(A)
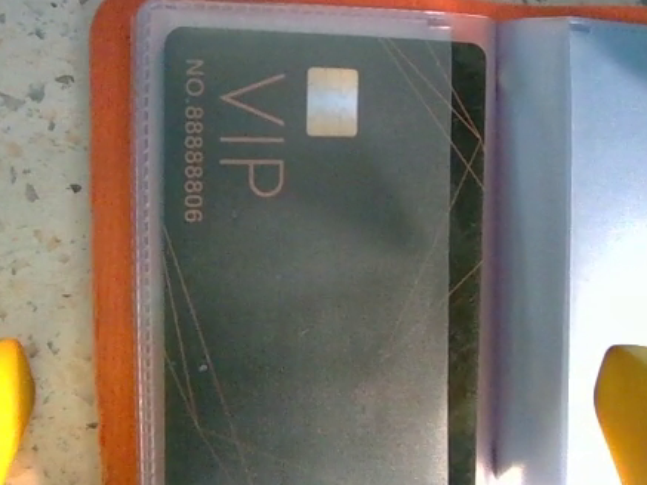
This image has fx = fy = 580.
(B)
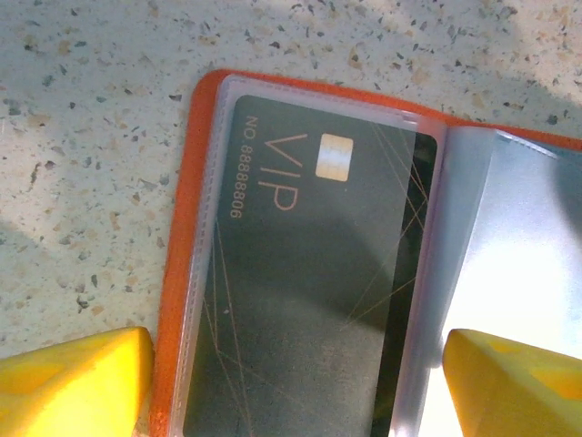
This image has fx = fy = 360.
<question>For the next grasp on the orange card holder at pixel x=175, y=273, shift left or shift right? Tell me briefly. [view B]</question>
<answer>Easy: left.</answer>
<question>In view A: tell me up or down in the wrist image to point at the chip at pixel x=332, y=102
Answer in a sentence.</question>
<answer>Nudge it up.</answer>
